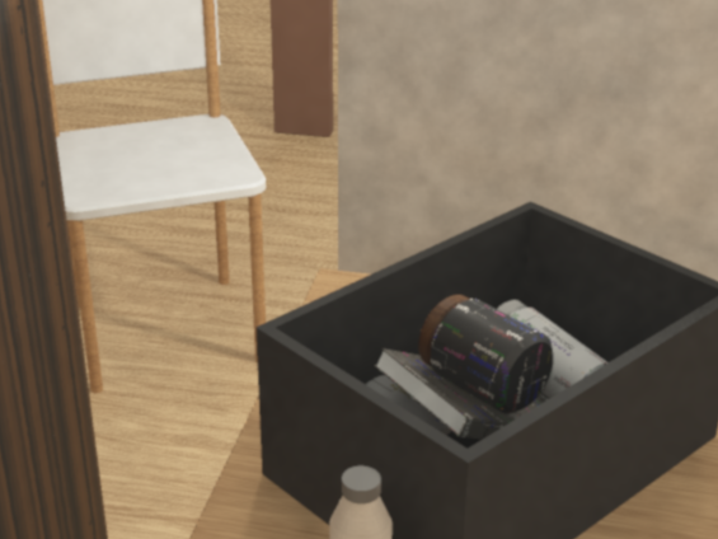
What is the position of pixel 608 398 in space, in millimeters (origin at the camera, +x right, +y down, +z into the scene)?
(213, 110, 1034)

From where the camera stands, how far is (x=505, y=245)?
128.4 centimetres

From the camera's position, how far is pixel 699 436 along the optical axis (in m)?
1.20

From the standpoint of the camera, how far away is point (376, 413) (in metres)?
0.98

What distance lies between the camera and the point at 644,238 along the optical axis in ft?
5.18

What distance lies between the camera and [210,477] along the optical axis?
7.890 ft

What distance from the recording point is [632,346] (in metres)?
1.25

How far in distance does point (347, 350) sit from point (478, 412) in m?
0.17

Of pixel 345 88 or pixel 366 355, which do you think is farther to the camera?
pixel 345 88

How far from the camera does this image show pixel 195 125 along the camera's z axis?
2805 mm

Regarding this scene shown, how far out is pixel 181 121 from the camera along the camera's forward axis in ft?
9.27

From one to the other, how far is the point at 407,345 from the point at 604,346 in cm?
21.7

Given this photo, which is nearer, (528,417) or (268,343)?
(528,417)

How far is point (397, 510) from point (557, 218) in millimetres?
407

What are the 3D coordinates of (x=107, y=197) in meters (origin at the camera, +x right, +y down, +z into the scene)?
(-0.521, -0.149, 2.470)

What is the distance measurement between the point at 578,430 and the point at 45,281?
791 mm

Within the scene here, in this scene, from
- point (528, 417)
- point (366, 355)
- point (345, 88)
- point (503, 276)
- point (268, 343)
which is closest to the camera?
point (528, 417)
